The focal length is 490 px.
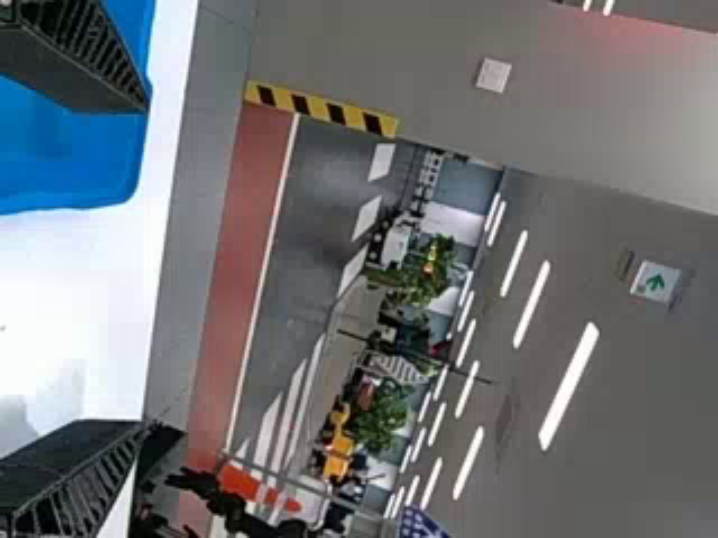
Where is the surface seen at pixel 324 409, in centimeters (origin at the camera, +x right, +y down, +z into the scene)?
(-71.8, 283.9, 980.5)

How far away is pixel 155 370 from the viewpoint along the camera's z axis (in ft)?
7.864

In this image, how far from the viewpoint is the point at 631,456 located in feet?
10.428

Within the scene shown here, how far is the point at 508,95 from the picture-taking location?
219.5cm

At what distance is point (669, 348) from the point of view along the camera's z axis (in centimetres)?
310.9

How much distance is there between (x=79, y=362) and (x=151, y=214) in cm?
21.3

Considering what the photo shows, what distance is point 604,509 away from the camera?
3.317 m

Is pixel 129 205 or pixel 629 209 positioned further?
pixel 629 209

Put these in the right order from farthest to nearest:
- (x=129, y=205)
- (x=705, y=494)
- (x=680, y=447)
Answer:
(x=680, y=447)
(x=705, y=494)
(x=129, y=205)

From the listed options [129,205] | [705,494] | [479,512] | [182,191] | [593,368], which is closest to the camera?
[129,205]

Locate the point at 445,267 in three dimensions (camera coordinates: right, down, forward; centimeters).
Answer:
(185.7, -2.6, 1069.6)

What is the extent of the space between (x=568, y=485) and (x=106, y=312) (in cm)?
426.7

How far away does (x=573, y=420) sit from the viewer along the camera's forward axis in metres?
4.297

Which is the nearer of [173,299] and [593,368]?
[173,299]

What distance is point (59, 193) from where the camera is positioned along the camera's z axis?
38.9cm

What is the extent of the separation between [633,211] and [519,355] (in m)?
2.981

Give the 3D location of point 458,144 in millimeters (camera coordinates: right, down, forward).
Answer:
(460, -580, 2283)

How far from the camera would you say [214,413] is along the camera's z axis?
3573 millimetres

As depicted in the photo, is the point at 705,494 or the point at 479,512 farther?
the point at 479,512

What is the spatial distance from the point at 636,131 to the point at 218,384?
298.4cm

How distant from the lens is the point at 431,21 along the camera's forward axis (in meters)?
2.192

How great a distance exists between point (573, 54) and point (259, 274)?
2514mm

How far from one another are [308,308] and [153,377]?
3.307 m
